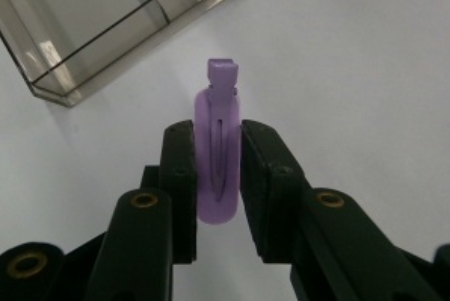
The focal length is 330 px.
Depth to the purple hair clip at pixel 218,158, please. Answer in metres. About 0.093 metres from the camera.
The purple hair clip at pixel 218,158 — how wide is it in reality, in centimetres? Somewhere near 1.3 centimetres.
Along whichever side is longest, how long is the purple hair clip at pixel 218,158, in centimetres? 4.7 centimetres.
